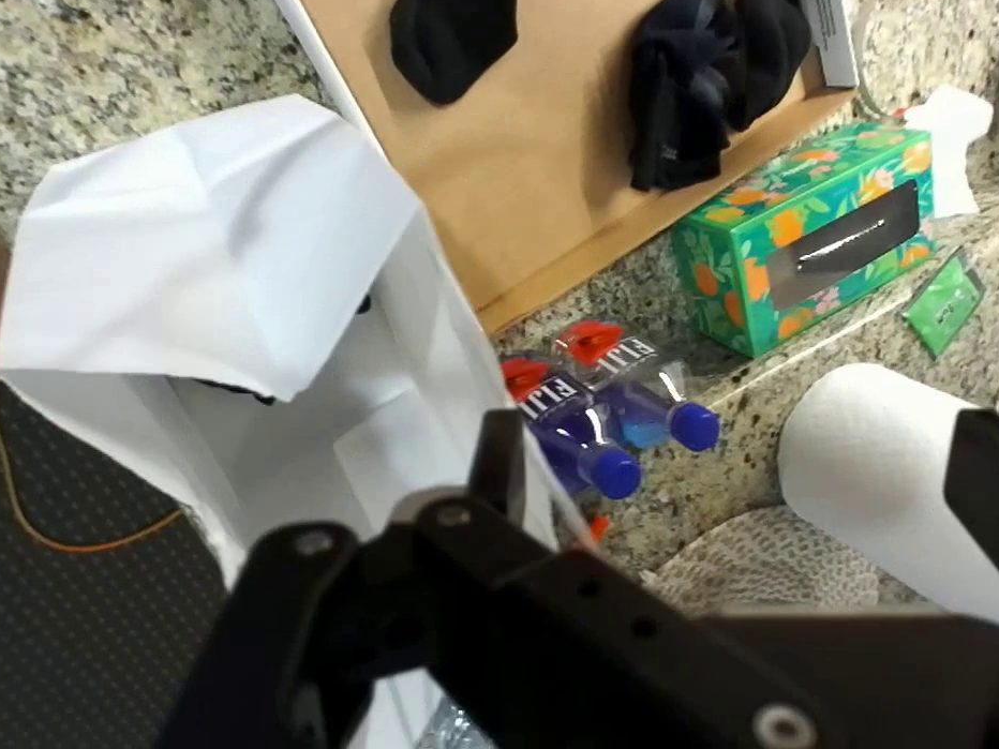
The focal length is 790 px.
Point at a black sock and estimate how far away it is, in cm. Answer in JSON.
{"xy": [455, 34], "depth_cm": 52.9}
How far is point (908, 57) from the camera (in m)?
0.750
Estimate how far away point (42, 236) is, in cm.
30.3
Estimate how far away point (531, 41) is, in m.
0.564
